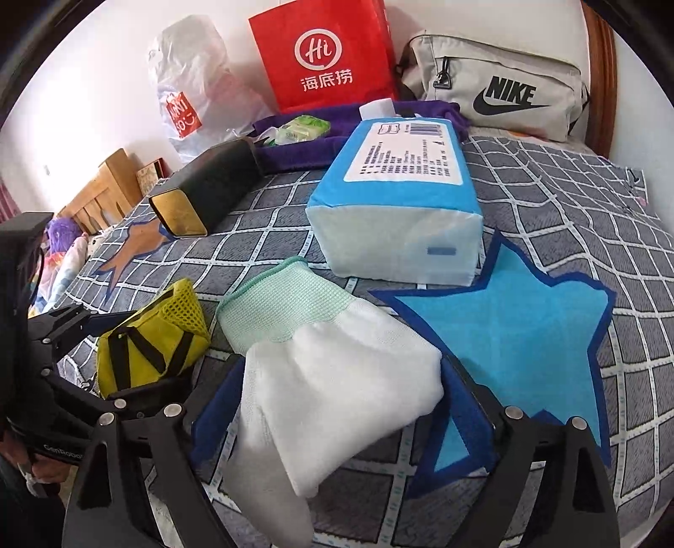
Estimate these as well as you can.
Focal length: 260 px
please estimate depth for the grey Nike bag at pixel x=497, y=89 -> 26.5 cm
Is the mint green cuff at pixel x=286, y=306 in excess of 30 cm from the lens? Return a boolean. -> False
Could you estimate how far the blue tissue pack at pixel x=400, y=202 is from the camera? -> 11.3 cm
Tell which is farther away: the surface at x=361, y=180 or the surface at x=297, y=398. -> The surface at x=361, y=180
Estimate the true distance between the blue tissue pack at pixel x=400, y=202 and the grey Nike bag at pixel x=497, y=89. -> 38.4 cm
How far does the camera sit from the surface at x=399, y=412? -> 9.2 cm
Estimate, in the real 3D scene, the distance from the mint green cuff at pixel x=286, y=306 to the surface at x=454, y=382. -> 9.7 cm
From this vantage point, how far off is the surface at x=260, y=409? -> 9.5 cm
